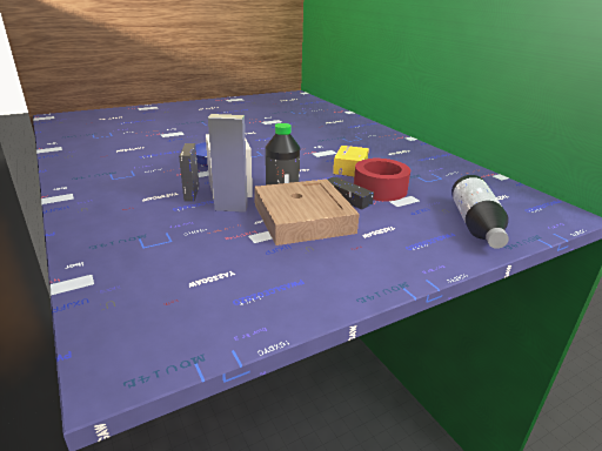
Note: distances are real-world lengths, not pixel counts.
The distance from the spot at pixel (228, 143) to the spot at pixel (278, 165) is 11.3cm.
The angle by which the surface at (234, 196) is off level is 90 deg.
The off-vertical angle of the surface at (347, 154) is 88 deg.
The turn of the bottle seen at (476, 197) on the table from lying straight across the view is 85 deg.
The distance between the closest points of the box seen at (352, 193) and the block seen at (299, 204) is 0.9cm.
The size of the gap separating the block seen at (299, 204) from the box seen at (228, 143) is 1.5cm.
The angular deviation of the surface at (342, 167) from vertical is 0 deg.
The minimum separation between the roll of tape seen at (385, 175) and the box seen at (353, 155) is 1.1cm.
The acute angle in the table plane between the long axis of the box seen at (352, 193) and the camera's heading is 45 deg.
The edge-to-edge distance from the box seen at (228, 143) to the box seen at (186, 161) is 4.7cm.
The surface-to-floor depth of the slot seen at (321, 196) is 0.4cm.
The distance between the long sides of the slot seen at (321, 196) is 3.6cm.
